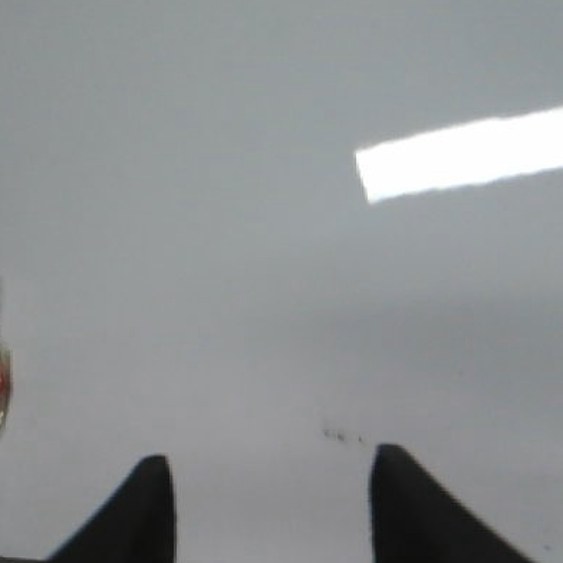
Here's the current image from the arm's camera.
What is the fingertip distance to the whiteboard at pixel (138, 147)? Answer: 28.5 centimetres
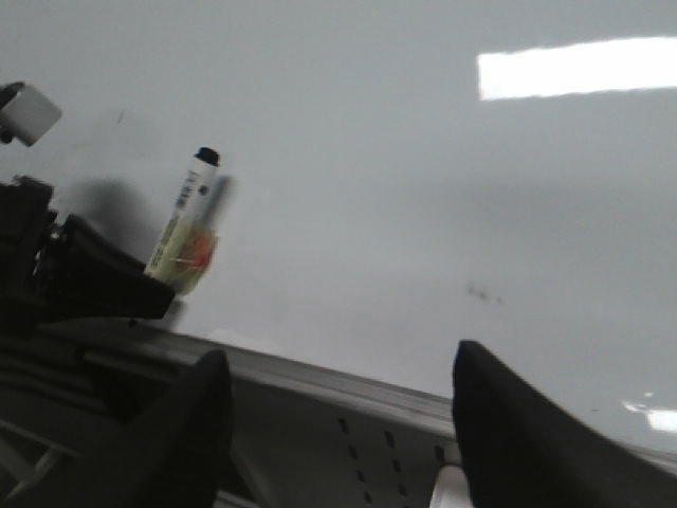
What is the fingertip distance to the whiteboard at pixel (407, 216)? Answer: 18.7 centimetres
